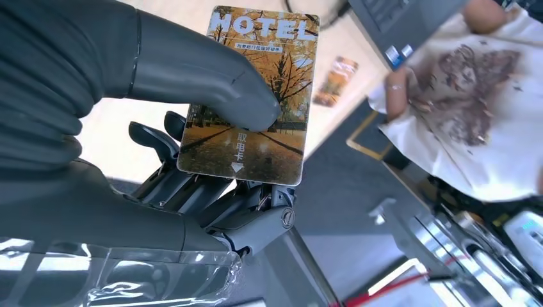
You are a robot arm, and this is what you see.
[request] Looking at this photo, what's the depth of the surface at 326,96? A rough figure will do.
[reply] 48 cm
